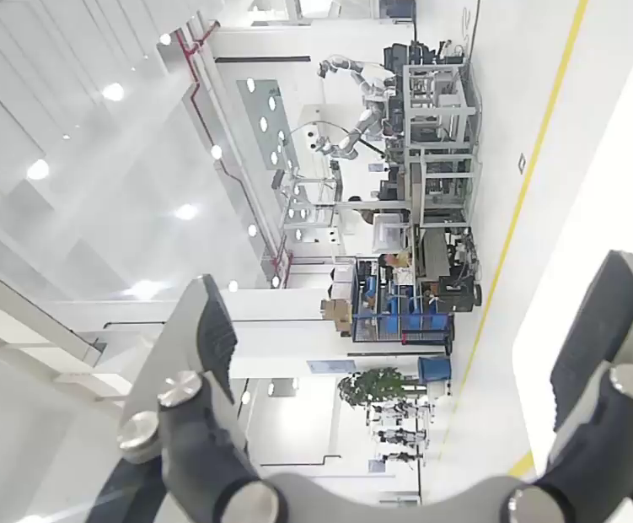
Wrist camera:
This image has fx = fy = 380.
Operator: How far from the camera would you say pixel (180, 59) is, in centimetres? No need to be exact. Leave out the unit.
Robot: 606
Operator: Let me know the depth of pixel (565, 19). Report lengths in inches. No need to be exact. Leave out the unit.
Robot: 69
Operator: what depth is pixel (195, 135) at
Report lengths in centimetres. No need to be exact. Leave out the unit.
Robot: 657
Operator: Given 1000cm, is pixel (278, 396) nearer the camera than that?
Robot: yes
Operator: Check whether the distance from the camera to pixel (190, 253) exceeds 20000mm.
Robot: no
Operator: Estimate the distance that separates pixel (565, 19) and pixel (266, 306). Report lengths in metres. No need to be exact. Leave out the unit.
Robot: 5.05
